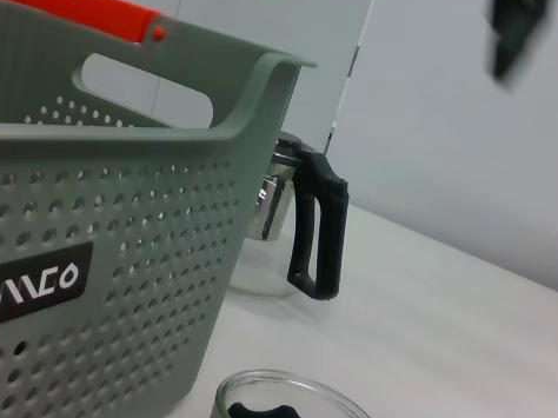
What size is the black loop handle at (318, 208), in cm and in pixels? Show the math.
Physical size: about 10.8 cm
Edges: (314, 298), (322, 154)
Size in the image = sqrt((322 - 314)^2 + (298 - 154)^2) = 144 px
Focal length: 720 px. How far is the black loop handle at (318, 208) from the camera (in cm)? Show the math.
Depth = focal length * physical size / size in the image = 720 * 10.8 / 144 = 54.0 cm
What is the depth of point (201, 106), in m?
0.720
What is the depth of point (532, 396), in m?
0.527
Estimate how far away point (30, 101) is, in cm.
47.8
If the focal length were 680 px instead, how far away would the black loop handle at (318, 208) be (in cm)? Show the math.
Depth = focal length * physical size / size in the image = 680 * 10.8 / 144 = 51.0 cm
